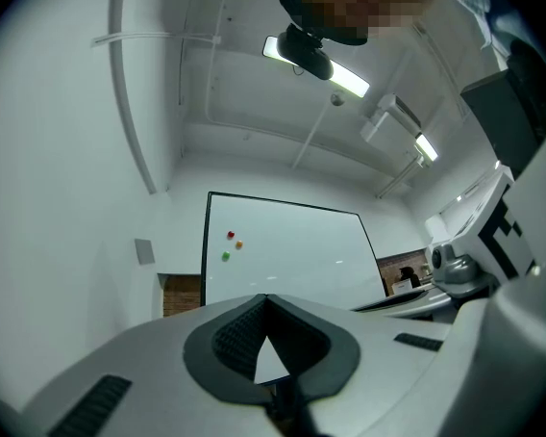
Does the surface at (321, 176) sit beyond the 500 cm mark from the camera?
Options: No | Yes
No
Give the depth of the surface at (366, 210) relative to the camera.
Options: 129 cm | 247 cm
247 cm
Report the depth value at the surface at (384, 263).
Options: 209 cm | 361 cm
209 cm
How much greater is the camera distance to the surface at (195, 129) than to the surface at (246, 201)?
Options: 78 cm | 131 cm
78 cm
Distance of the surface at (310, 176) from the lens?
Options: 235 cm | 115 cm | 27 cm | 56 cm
235 cm
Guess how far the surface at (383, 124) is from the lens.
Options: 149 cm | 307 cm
149 cm
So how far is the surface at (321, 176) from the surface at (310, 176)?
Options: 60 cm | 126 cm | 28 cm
28 cm
